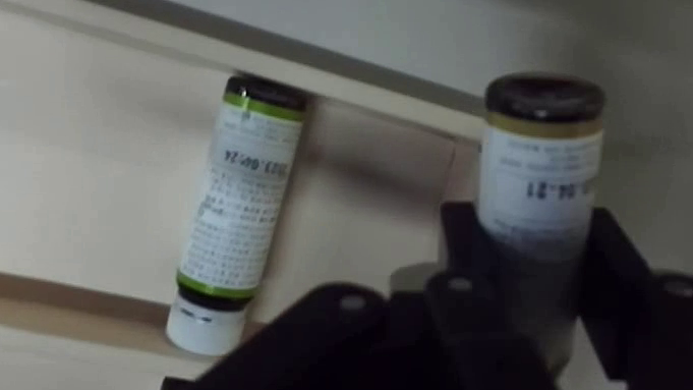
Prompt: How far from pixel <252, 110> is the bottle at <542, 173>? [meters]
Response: 0.088 m

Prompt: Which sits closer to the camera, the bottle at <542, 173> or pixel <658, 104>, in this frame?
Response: the bottle at <542, 173>

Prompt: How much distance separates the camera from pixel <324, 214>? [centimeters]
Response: 23.5 cm

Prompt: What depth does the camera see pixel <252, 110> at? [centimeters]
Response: 20.5 cm

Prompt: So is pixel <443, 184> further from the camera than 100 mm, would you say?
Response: yep

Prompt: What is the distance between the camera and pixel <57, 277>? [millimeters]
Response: 226 mm

